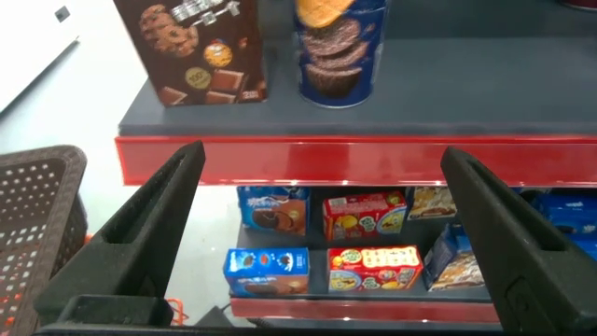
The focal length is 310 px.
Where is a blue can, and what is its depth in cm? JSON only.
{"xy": [338, 56], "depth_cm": 20.2}
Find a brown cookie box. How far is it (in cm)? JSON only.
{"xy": [196, 47], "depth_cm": 20.2}
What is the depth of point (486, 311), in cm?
49.3
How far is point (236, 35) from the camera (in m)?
0.198
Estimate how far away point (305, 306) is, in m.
0.504
